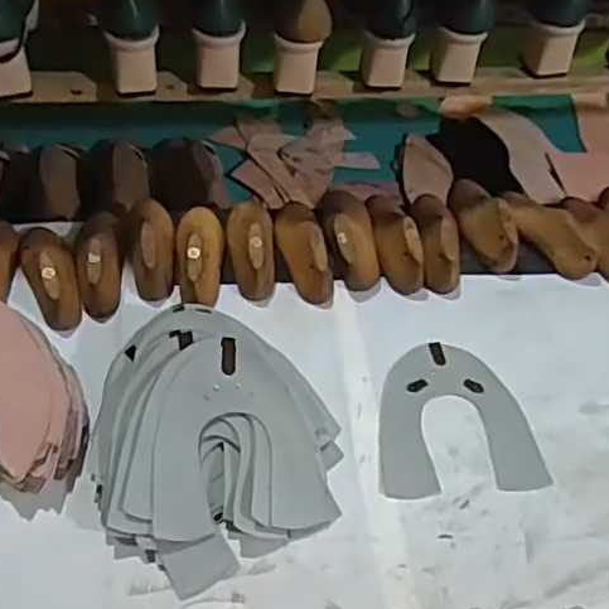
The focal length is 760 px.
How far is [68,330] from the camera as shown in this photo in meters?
0.778

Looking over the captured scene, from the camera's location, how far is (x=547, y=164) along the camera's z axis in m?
1.212

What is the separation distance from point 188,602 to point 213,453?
0.127 metres

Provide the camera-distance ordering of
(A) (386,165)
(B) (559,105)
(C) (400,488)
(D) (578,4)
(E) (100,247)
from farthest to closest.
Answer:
(B) (559,105) > (A) (386,165) > (D) (578,4) > (E) (100,247) > (C) (400,488)

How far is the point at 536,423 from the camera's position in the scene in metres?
0.748

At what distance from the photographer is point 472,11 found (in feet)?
2.816

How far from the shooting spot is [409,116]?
125.3 centimetres

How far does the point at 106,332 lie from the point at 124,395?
0.136m

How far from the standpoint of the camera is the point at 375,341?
795mm

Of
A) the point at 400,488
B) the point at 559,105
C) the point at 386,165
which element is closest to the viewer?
the point at 400,488

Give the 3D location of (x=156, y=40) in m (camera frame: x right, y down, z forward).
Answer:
(-0.161, -0.285, 0.834)

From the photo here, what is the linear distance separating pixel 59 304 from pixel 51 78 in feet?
0.901

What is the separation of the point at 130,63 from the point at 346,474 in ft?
1.608

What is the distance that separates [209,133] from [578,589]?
85.1 centimetres

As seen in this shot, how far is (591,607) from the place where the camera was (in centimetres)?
64.1

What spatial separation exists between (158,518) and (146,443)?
6.4 cm

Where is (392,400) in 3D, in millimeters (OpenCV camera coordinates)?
(86, 95, 753)

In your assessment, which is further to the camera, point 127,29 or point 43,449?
point 127,29

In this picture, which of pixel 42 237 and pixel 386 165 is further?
pixel 386 165

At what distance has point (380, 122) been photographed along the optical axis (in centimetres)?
124.5

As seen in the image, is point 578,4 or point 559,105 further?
point 559,105

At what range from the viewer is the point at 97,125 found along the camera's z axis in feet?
3.927

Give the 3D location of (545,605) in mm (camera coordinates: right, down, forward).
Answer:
(201, 252, 639)
